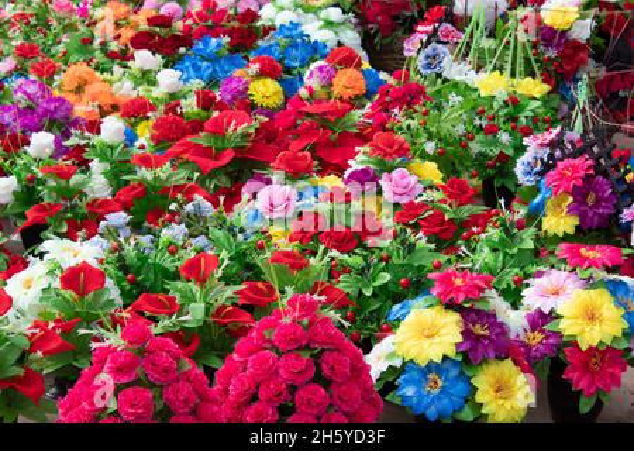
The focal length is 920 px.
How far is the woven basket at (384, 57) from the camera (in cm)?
441.2
